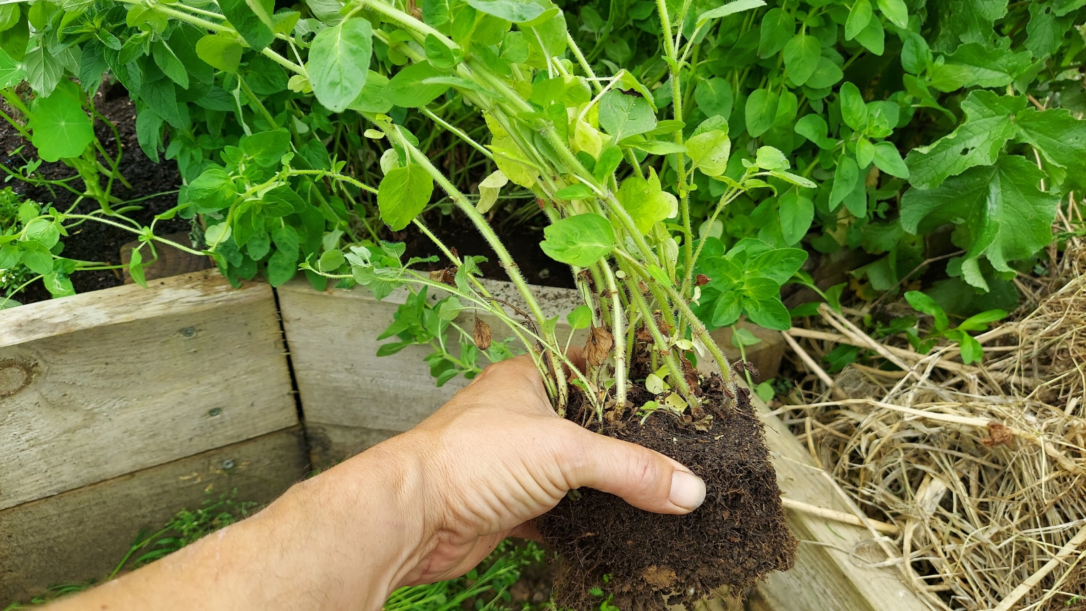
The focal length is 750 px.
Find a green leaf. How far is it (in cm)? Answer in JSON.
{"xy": [988, 210], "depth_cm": 55.3}
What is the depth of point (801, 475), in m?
0.548
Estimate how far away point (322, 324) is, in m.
0.643
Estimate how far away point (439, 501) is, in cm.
42.5
